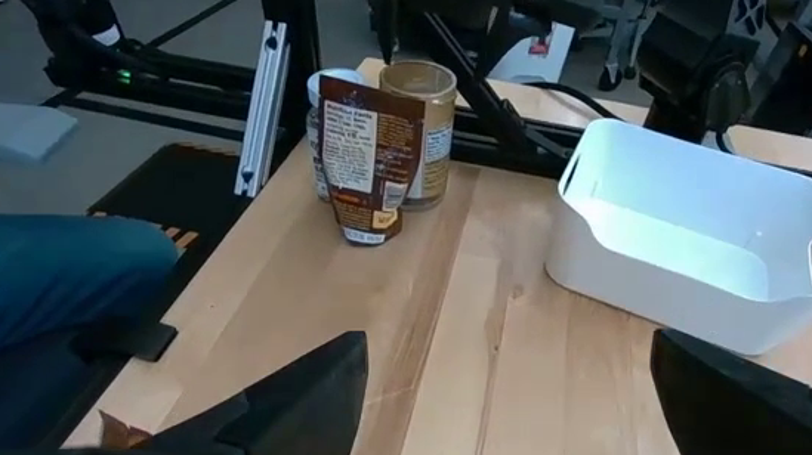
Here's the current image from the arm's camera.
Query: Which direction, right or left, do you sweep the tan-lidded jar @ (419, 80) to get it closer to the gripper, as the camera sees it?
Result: Right.
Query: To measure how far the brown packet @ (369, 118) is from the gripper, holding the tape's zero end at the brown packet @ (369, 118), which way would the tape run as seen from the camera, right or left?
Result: Right.
